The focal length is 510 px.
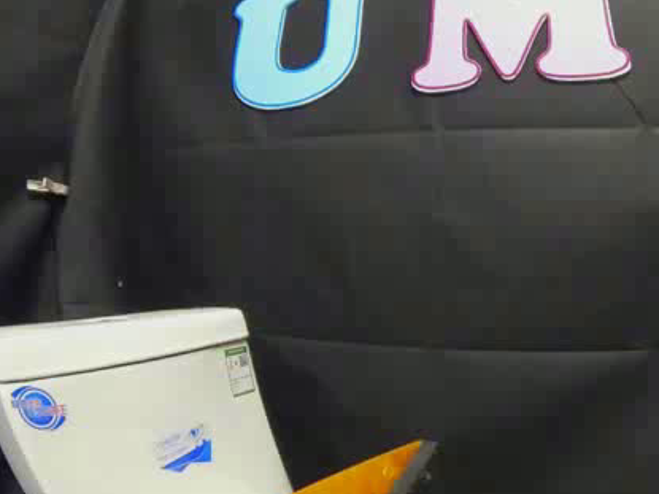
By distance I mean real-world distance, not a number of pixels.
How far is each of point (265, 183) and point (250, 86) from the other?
219 mm

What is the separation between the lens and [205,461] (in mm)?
557

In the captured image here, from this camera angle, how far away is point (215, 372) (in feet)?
2.02

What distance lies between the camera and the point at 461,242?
2.573 feet

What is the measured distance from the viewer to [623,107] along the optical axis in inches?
25.21

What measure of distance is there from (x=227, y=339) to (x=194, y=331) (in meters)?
0.06

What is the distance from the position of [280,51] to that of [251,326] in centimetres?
60.0

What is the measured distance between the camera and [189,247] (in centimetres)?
108.0

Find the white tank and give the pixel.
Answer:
[126,420]

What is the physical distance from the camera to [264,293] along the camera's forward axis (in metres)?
0.99

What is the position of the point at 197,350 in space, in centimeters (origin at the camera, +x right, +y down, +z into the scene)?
(-17.1, 13.7, 59.7)

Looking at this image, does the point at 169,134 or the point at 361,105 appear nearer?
the point at 361,105

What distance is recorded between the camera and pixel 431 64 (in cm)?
79.0

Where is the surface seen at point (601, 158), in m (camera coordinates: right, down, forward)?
(0.392, -0.153, 0.663)

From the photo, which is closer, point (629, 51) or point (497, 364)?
point (629, 51)

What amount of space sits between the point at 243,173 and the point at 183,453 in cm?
61.5

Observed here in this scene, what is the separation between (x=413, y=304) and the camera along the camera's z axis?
0.83 m
